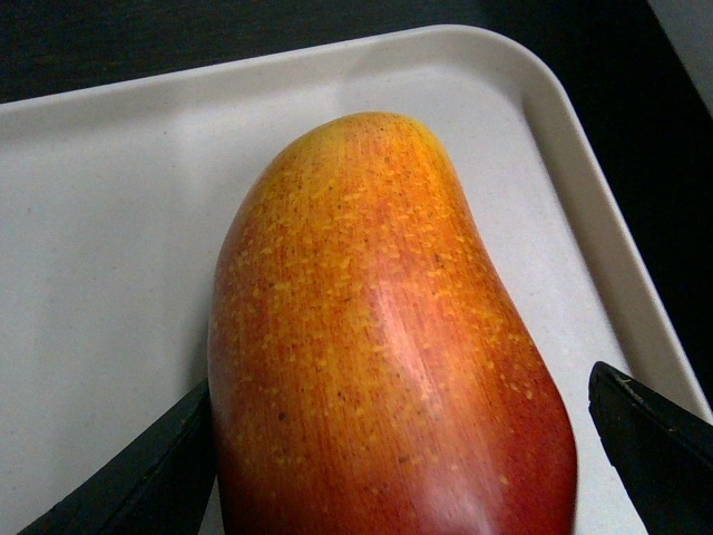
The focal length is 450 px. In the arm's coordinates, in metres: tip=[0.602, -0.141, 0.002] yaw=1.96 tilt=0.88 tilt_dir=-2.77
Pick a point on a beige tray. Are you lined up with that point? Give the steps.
Beige tray: at (100, 224)
Where the gripper would land if it went straight down: (406, 378)
Offset right in the picture ≈ -0.082 m
Offset up in the picture ≈ 0.047 m
Picture right, in the arm's axes = (cos(yaw), sin(yaw)) = (cos(1.96), sin(1.96)) = (-0.379, 0.925)
Picture up, in the arm's axes = (-sin(yaw), cos(yaw)) = (-0.925, -0.379)
Move = offset right × picture right + offset up × picture up = -0.082 × (-0.379, 0.925) + 0.047 × (-0.925, -0.379) = (-0.012, -0.094) m
Goal = tip + move = (0.602, -0.141) + (-0.012, -0.094) = (0.590, -0.235) m
Length of the move = √((-0.012)² + (-0.094)²) = 0.095 m
Lined up (within 0.02 m)? 0.095 ≥ 0.02, so no
